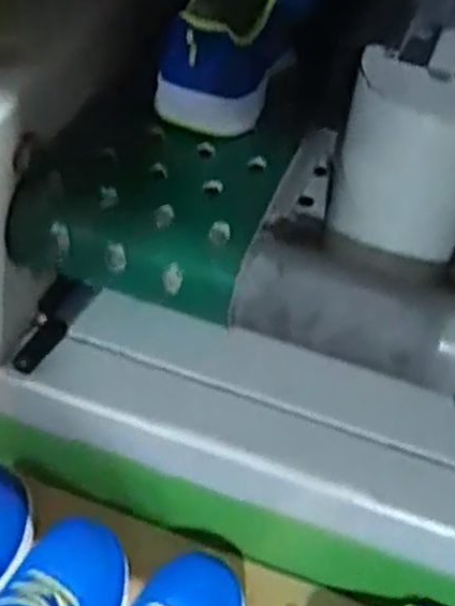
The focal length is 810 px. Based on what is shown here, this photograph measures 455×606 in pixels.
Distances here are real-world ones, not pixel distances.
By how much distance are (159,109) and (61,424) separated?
216 millimetres

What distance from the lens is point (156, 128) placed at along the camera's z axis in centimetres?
52.6

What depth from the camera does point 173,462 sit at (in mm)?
532

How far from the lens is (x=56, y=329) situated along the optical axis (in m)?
0.547

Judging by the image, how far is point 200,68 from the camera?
49.2 cm

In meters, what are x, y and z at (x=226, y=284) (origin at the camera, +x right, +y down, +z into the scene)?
(0.000, -0.010, 0.470)

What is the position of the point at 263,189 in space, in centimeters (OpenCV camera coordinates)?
(2.3, -6.9, 50.6)

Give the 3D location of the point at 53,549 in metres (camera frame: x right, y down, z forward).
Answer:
(-0.118, 0.168, 0.545)

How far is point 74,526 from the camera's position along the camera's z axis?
1.823ft

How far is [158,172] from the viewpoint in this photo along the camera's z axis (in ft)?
1.644

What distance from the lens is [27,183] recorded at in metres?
0.478

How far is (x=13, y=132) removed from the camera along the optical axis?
454mm

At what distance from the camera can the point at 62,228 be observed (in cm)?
47.9
